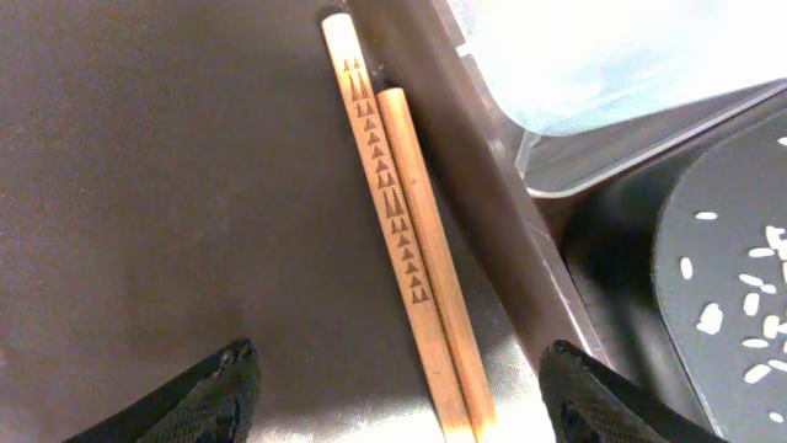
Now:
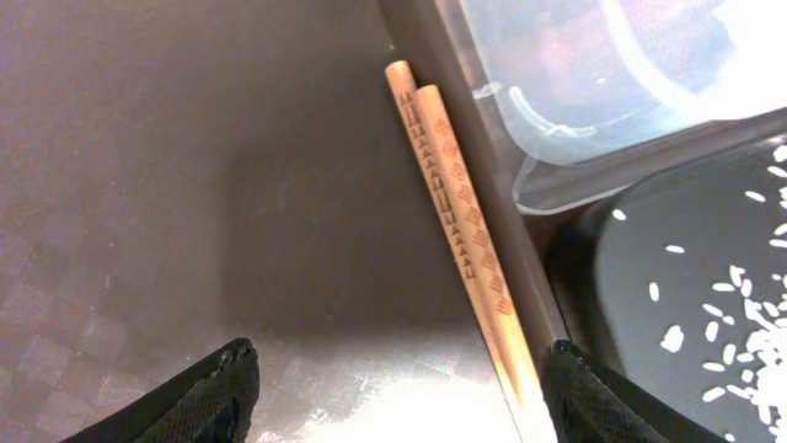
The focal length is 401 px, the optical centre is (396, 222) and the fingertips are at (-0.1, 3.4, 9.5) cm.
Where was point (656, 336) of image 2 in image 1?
[691, 319]
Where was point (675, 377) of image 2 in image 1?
[715, 360]
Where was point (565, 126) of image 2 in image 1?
[565, 87]
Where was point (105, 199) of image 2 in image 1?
out of view
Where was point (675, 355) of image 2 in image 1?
[714, 336]
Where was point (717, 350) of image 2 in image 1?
[757, 324]
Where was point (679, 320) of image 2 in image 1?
[715, 297]
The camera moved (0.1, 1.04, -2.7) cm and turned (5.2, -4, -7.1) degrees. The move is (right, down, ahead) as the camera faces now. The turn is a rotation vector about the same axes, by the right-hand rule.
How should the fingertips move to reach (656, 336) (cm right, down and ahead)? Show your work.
In image 1: (691, 319)
Lens distortion: small
Without the rotation = (691, 319) rotated by (-5.2, 4, 7.1) degrees = (729, 406)
Parallax in x = 729 - 656 = 73 px
Pixels from centre = 729 - 396 = 333 px
Depth = (focal length × move right - pixels from centre × move ahead) / parallax = (401 × 0.1 - 333 × (-2.7)) / 73 = (40.1 - (-899.1)) / 73 = 939.2 / 73 = 12.9 cm
Right of the camera = (x - centre x) × depth / focal length = (656 - 396) × 12.9 / 401 = 8.4 cm
Down from the camera = (y - centre y) × depth / focal length = (336 - 222) × 12.9 / 401 = 3.7 cm
From the fingertips = (right, down, depth) - fingertips = (8.4, 3.7, 12.9) - (-0.1, 3.4, 9.5) = (8.5, 0.3, 3.4) cm
Is that point where the fingertips would close? no
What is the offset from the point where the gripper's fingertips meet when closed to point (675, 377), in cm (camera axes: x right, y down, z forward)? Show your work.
In image 1: (715, 360)
Lens distortion: small
Without the rotation = (715, 360) rotated by (-5.2, 4, 7.1) degrees = (754, 457)
Parallax in y = 457 - 377 = 80 px
Pixels from centre = 457 - 222 = 235 px
Depth = (focal length × move down - pixels from centre × move ahead) / parallax = (401 × 1.04 - 235 × (-2.7)) / 80 = (417.04 - (-634.5)) / 80 = 1051.54 / 80 = 13.1 cm
Right of the camera ≈ 9.3 cm
Down from the camera ≈ 5.1 cm
From the fingertips = (right, down, depth) - fingertips = (9.3, 5.1, 13.1) - (-0.1, 3.4, 9.5) = (9.4, 1.7, 3.6) cm
Is that point where the fingertips would close? no
